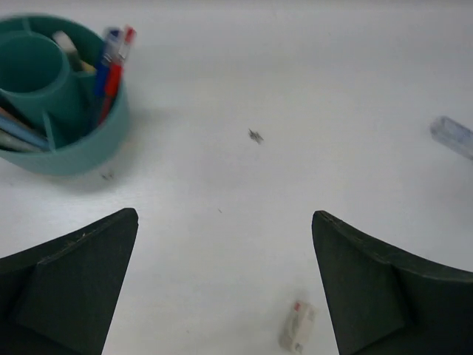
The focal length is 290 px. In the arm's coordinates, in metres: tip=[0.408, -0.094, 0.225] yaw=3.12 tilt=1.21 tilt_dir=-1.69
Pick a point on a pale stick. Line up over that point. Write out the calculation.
Pale stick: at (68, 46)
Where the gripper would land: (187, 249)
Gap right in the image ≈ -0.136 m
Gap up in the image ≈ 0.184 m
Image right, in the arm's axes = (cos(yaw), sin(yaw)) = (cos(3.12), sin(3.12)) = (-1.000, 0.022)
Image up, in the arm's axes = (-sin(yaw), cos(yaw)) = (-0.022, -1.000)
Move = gap right · image right + gap up · image up = -0.136 · (-1.000, 0.022) + 0.184 · (-0.022, -1.000) = (0.132, -0.187) m
Goal = tip + move = (0.408, -0.094) + (0.132, -0.187) = (0.540, -0.281) m
Length of the move = √(0.132² + (-0.187)²) = 0.229 m
Lined up before moving (within 0.02 m)? 0.229 ≥ 0.02, so no
